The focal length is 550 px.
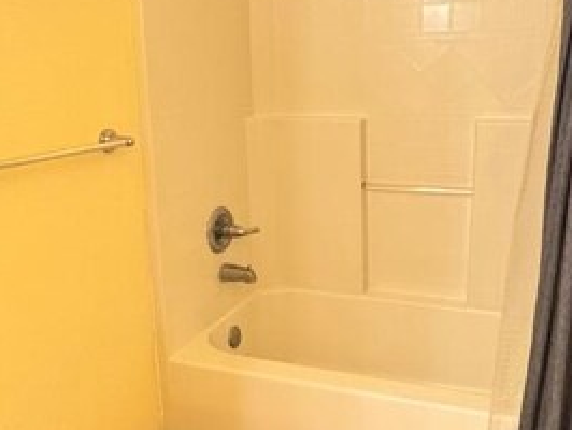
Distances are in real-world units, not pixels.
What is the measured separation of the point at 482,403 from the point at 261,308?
110 centimetres

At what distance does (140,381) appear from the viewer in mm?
1842

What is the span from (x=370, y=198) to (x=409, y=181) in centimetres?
19

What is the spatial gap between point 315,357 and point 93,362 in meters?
1.12

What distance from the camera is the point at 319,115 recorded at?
7.69 feet

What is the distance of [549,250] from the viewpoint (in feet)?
4.17

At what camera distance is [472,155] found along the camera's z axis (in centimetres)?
214

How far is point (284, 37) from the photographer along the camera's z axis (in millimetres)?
2332

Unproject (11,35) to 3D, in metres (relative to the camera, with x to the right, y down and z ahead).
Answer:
(-0.61, -0.42, 1.29)

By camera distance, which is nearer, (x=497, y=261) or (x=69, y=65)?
(x=69, y=65)

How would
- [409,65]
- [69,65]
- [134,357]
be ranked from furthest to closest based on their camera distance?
[409,65], [134,357], [69,65]

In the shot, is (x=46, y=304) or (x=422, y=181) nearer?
(x=46, y=304)

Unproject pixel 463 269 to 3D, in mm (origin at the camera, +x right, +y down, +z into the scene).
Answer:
(750, 219, 2248)

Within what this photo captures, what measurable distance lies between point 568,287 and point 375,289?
1214mm

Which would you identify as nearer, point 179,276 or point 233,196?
point 179,276

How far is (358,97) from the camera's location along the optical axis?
2.27 metres

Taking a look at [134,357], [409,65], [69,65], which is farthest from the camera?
[409,65]

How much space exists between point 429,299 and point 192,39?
1.41 m

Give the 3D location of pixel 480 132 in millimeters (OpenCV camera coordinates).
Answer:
(780, -335, 2091)

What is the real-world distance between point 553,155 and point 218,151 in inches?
50.0

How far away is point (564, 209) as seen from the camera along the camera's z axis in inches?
48.6

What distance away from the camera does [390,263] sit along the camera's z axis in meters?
2.38

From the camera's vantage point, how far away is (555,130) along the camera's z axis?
4.01 feet
